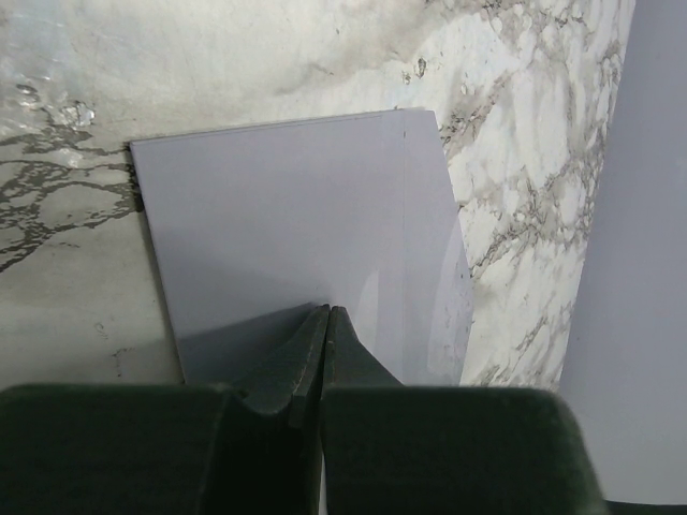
- distance camera to pixel (175, 377): 11.3 centimeters
- pixel (629, 244) to pixel (530, 467) dist: 63.2 centimeters
- excess range of pixel (507, 236) relative to pixel (530, 467): 26.8 centimeters
- pixel (412, 43) distance to camera: 16.4 centimeters
- lens-to-pixel (629, 244) distance: 54.9 centimeters
- pixel (286, 201) distance from lens: 13.0 centimeters
